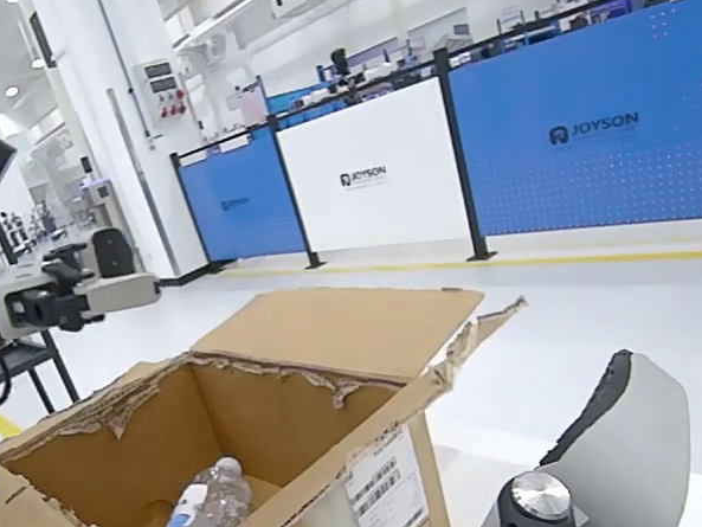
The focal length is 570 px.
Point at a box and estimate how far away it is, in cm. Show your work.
Position in the image: (314, 385)
Edges: (36, 425), (446, 519)
Size in the image = √((446 − 36)² + (519 − 425)²) = 421 px
Physical size ≈ 37.6 cm
Depth = focal length × physical size / size in the image = 570 × 37.6 / 421 = 50.9 cm
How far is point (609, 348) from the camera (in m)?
1.902
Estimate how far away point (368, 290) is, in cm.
56.7
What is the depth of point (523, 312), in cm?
238.4
